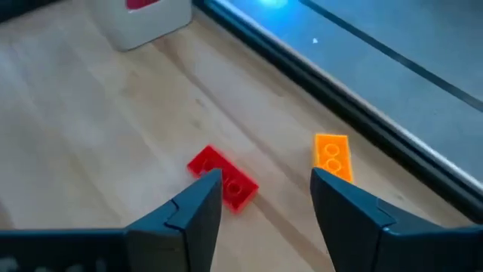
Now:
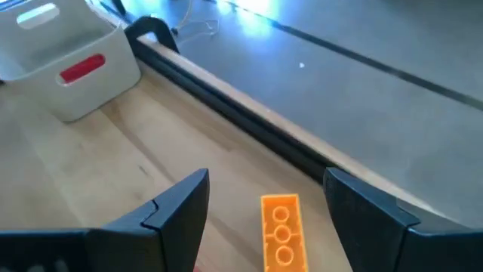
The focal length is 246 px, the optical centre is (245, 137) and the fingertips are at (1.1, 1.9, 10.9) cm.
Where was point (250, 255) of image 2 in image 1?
[299, 182]
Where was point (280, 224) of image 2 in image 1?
[331, 158]
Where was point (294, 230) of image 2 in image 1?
[343, 163]
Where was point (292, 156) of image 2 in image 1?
[338, 106]
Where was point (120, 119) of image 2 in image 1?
[174, 55]
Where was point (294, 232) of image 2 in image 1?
[343, 165]
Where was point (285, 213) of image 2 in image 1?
[336, 149]
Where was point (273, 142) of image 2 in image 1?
[324, 92]
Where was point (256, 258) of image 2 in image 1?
[304, 185]
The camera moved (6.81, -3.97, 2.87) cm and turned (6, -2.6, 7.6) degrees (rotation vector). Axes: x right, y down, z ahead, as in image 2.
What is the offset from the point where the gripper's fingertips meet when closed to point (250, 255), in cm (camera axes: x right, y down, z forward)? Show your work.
Match in image 1: (299, 182)
Lens distortion: small
Corrected for the turn = (299, 182) rotated by (-6, 2.6, -7.6) degrees = (320, 201)
Parallax in x = 320 - 250 = 70 px
Pixels from centre = 320 - 245 = 75 px
Depth = (focal length * move right - pixels from centre * move ahead) / parallax = (246 * 6.81 - 75 * 2.87) / 70 = (1675.26 - 215.25) / 70 = 1460.01 / 70 = 20.9 cm
Right of the camera = (x - centre x) * depth / focal length = (250 - 245) * 20.9 / 246 = 0.4 cm
Down from the camera = (y - centre y) * depth / focal length = (255 - 137) * 20.9 / 246 = 10.0 cm
Offset = (right, down, depth) - fingertips = (0.4, 10.0, 20.9) - (1.1, 1.9, 10.9) = (-0.7, 8.1, 10.0) cm
Between the fingers? no
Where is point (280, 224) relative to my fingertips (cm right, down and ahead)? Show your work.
Match in image 1: (331, 158)
Lens distortion: small
Corrected for the turn = (331, 158) rotated by (-6, 2.6, -7.6) degrees = (349, 172)
Parallax in x = 349 - 280 = 69 px
Pixels from centre = 349 - 245 = 104 px
Depth = (focal length * move right - pixels from centre * move ahead) / parallax = (246 * 6.81 - 104 * 2.87) / 69 = (1675.26 - 298.48) / 69 = 1376.78 / 69 = 20.0 cm
Right of the camera = (x - centre x) * depth / focal length = (280 - 245) * 20.0 / 246 = 2.8 cm
Down from the camera = (y - centre y) * depth / focal length = (224 - 137) * 20.0 / 246 = 7.1 cm
Offset = (right, down, depth) - fingertips = (2.8, 7.1, 20.0) - (1.1, 1.9, 10.9) = (1.7, 5.2, 9.1) cm
Between the fingers? no
